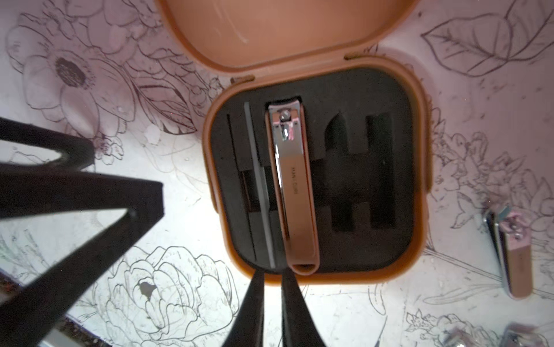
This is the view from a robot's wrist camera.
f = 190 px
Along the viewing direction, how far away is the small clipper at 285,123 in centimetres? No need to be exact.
~9 cm

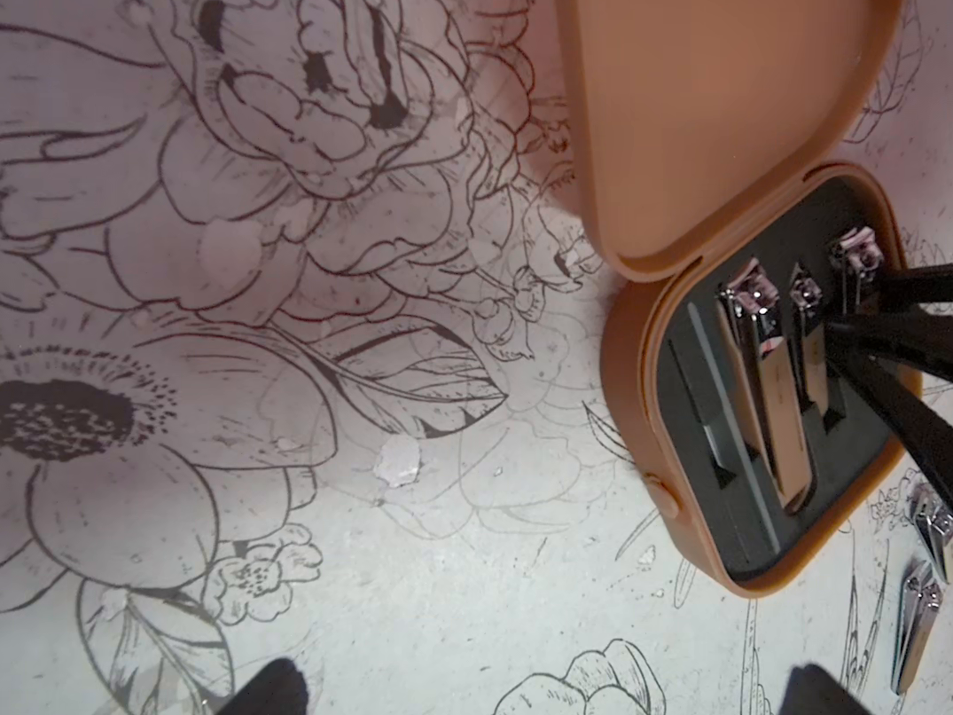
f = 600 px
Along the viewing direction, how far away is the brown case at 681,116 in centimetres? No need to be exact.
~15 cm

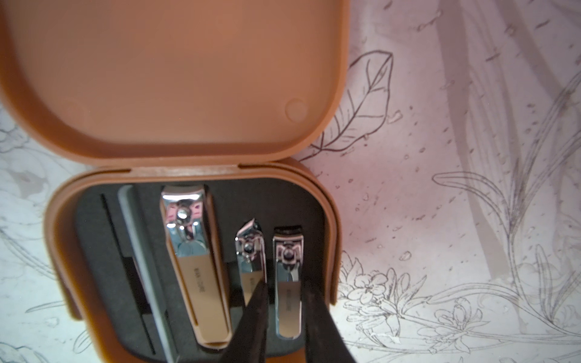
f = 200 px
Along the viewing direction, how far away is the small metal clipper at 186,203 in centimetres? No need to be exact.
~7 cm

